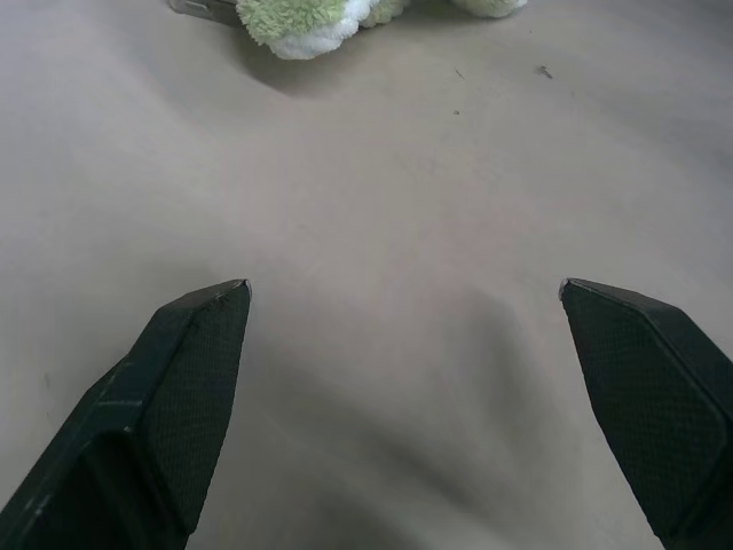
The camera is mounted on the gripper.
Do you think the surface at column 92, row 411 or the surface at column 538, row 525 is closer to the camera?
That would be the surface at column 92, row 411.
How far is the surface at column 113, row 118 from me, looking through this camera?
Depth: 0.146 metres.
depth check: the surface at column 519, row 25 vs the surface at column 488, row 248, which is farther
It would be the surface at column 519, row 25.
